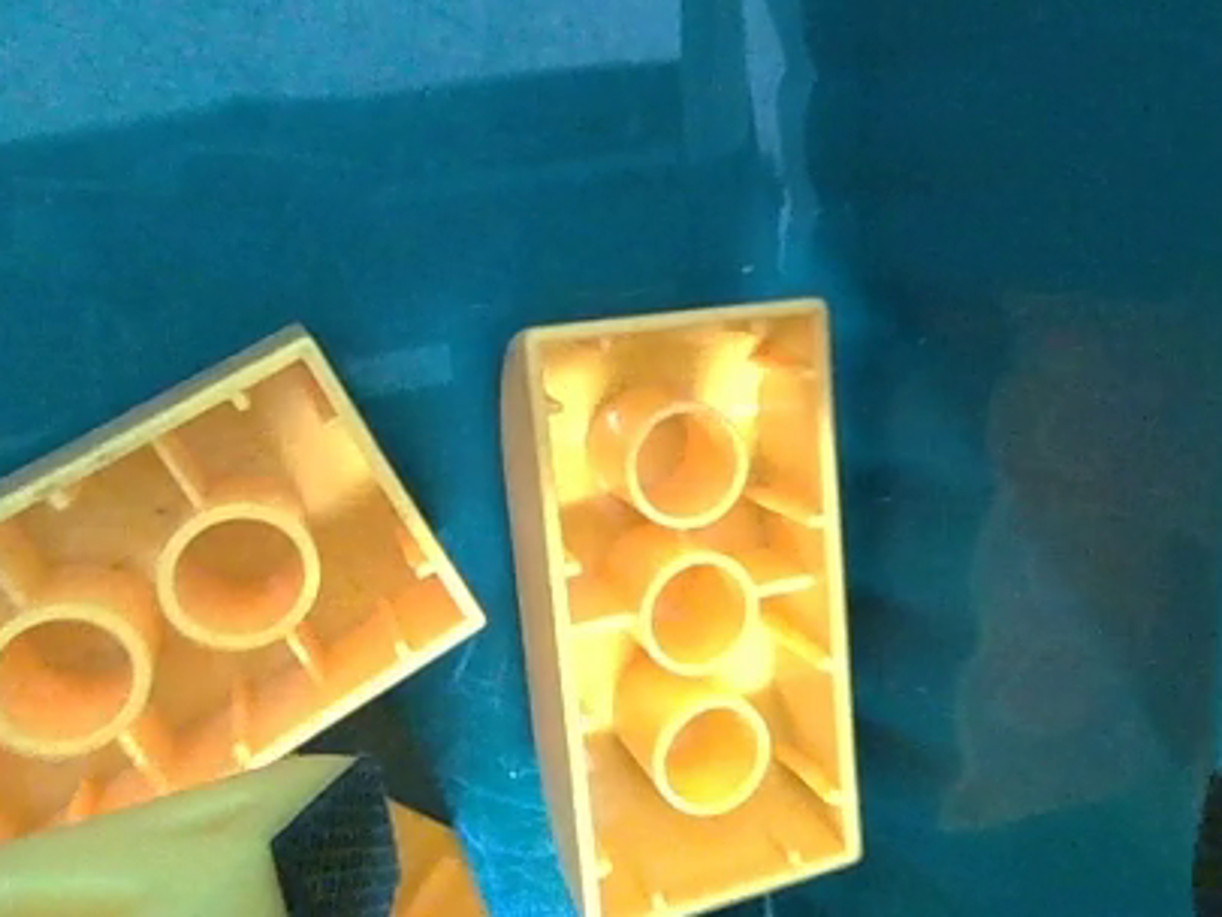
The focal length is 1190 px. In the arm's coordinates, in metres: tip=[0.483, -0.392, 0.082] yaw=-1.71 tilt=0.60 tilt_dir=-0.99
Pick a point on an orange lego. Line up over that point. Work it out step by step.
Orange lego: at (668, 438)
Spot straight below the gripper: (646, 697)
Gap right in the image ≈ 0.003 m
Gap up in the image ≈ 0.027 m
Image right, in the arm's axes = (cos(yaw), sin(yaw)) = (cos(-1.71), sin(-1.71)) = (-0.139, -0.990)
Image up, in the arm's axes = (-sin(yaw), cos(yaw)) = (0.990, -0.139)
Move = gap right · image right + gap up · image up = 0.003 · (-0.139, -0.990) + 0.027 · (0.990, -0.139) = (0.026, -0.007) m
Goal = tip + move = (0.483, -0.392) + (0.026, -0.007) = (0.509, -0.399) m
Length of the move = √(0.026² + (-0.007)²) = 0.027 m
Already lined up (within 0.02 m)? 0.027 ≥ 0.02, so no
